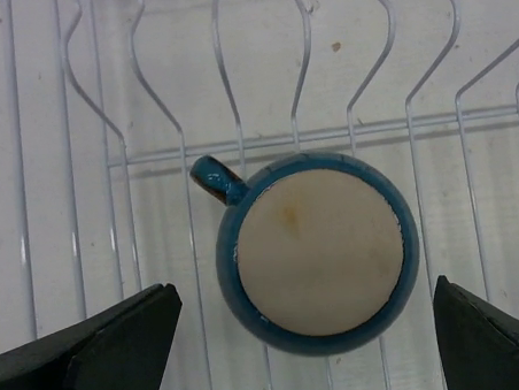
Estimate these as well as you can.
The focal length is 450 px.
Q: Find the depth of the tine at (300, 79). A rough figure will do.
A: 10 inches.
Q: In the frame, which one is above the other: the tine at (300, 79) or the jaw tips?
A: The tine at (300, 79).
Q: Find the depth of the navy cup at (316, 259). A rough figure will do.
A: 6 inches.
